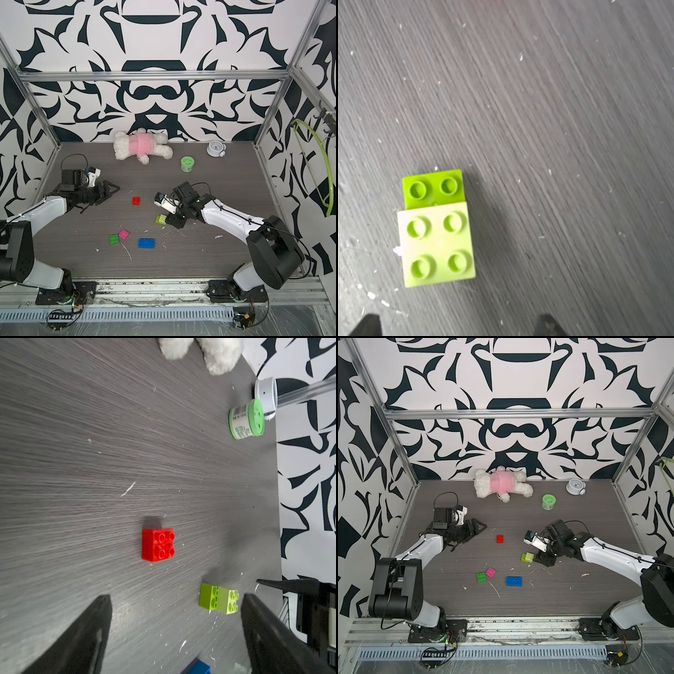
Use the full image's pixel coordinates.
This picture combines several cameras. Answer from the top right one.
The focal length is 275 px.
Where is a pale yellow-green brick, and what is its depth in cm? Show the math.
Position in the image: (437, 246)
Opposite edges: (402, 249), (471, 240)
Span in the image = √((471 − 402)² + (249 − 240)²) = 70 px
Real span ≈ 3.0 cm
Depth = focal length × real span ÷ span in the image = 275 × 3.0 ÷ 70 = 11.8 cm
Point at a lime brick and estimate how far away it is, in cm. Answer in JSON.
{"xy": [433, 189], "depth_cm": 14.1}
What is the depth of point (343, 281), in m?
0.158
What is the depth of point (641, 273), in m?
0.161
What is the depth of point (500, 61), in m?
0.170
